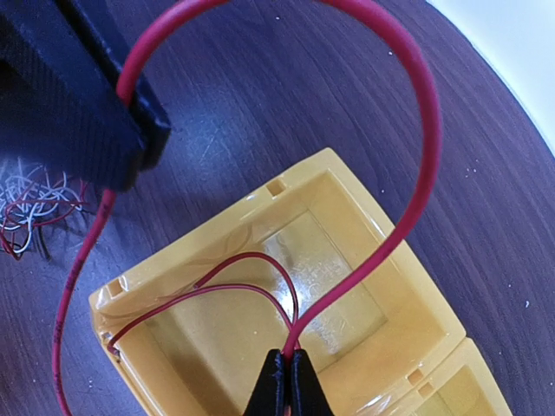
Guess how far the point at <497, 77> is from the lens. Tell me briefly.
The depth of the point at <497, 77> is 0.265 m.
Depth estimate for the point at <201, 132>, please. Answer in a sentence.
The point at <201, 132> has a depth from the camera of 0.226 m.
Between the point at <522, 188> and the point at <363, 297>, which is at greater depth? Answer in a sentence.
Of the point at <522, 188> and the point at <363, 297>, the more remote from the camera is the point at <522, 188>.
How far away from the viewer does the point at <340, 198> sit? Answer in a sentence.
Along the camera's viewing axis, the point at <340, 198> is 0.138 m out.
